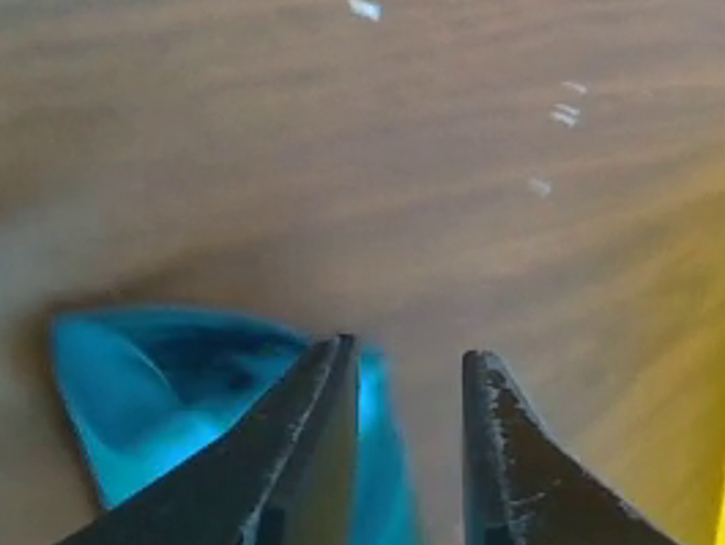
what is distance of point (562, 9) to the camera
24.4 cm
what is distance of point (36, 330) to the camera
17.2 cm
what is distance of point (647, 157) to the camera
30.1 cm
